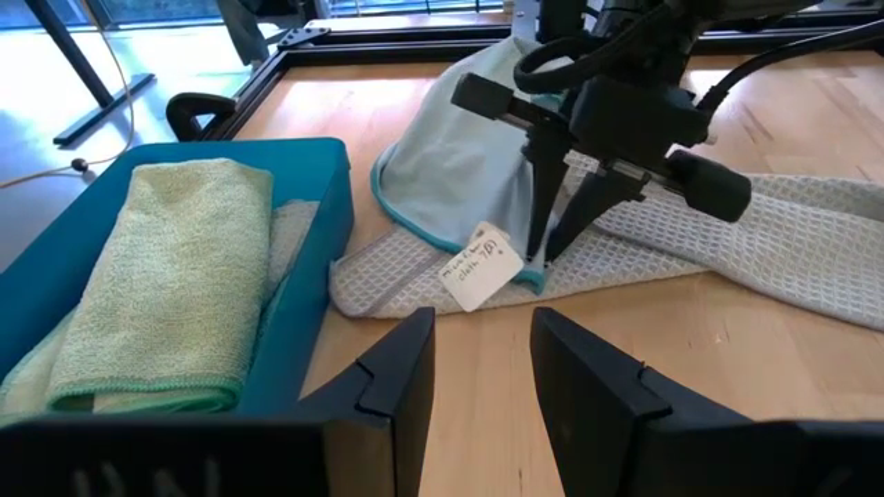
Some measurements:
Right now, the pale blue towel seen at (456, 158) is 311mm from the gripper tips.
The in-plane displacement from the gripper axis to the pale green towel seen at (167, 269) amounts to 178mm to the left and 45mm down.
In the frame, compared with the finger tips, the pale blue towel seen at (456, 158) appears higher.
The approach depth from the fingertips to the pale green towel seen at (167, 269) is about 150mm.
